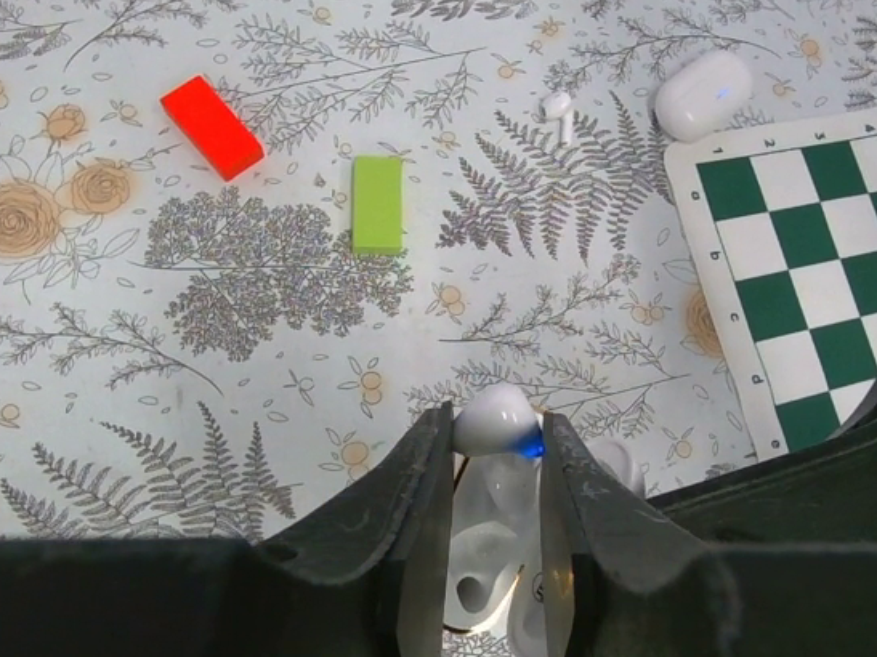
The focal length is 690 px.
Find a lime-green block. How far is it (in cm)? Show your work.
Pixel: (375, 180)
Edge pixels: (377, 157), (377, 253)
Span in the image = 253 - 157 = 96 px
Actual span: about 5.2 cm
Distance = focal length * actual span / span in the image = 690 * 5.2 / 96 = 37.4 cm
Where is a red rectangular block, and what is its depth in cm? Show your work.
Pixel: (206, 120)
Edge pixels: (178, 86), (246, 167)
Span in the image = sqrt((246 - 178)^2 + (167 - 86)^2) = 106 px
Actual span: about 5.4 cm
Distance = focal length * actual span / span in the image = 690 * 5.4 / 106 = 35.2 cm
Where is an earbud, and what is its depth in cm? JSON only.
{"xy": [555, 108], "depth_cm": 38.9}
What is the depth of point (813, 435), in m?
0.388
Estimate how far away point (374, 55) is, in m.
0.386
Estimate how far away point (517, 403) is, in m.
0.139
